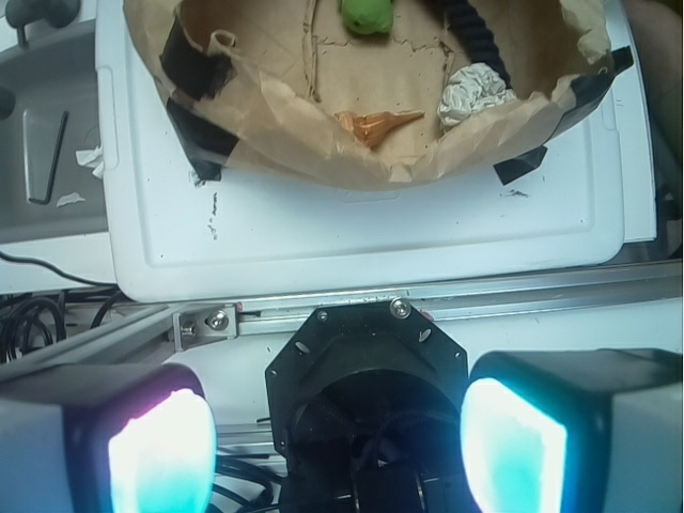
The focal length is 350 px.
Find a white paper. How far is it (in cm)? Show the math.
Position in the image: (473, 92)
Opposite edges: (438, 105), (501, 78)
Span in the image = √((501 − 438)² + (105 − 78)²) = 69 px
Physical span ≈ 4.8 cm
Depth = focal length × physical span ÷ span in the image = 350 × 4.8 ÷ 69 = 24.3 cm
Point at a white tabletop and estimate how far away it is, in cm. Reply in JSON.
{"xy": [363, 229], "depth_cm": 28.4}
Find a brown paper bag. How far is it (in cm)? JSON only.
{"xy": [320, 151], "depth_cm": 15.9}
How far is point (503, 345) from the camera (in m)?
0.278
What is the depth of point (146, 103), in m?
0.289
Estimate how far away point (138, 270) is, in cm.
29.5
